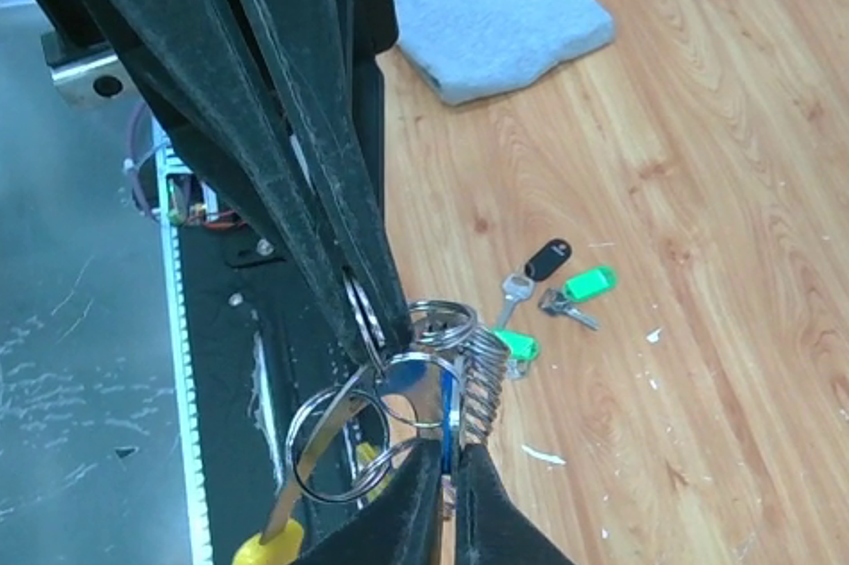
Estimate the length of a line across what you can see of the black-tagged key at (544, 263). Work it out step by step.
Actual size ~ 4.5 cm
Edge pixels: (530, 278), (566, 242)
Size in the image = sqrt((566 - 530)**2 + (278 - 242)**2) = 51 px
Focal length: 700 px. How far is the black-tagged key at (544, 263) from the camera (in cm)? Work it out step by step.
Depth = focal length * actual size / size in the image = 700 * 4.5 / 51 = 61.8 cm
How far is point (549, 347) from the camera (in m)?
0.557
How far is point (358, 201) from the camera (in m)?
0.118
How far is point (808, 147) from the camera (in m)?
0.650
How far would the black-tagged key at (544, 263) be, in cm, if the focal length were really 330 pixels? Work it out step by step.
Depth = focal length * actual size / size in the image = 330 * 4.5 / 51 = 29.1 cm
